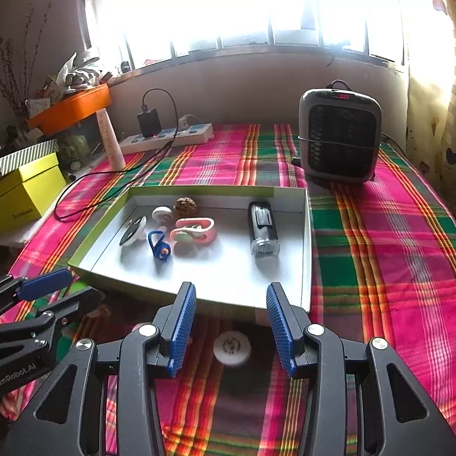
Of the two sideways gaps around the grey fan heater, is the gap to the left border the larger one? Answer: Yes
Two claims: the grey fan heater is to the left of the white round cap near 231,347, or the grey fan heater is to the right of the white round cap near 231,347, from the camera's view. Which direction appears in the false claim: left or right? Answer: Left
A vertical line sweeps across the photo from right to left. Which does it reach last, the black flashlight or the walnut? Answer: The walnut
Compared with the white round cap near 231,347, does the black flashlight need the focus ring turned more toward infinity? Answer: Yes
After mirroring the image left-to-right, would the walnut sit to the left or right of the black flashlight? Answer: Right
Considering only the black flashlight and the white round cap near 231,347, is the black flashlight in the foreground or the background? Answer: The background
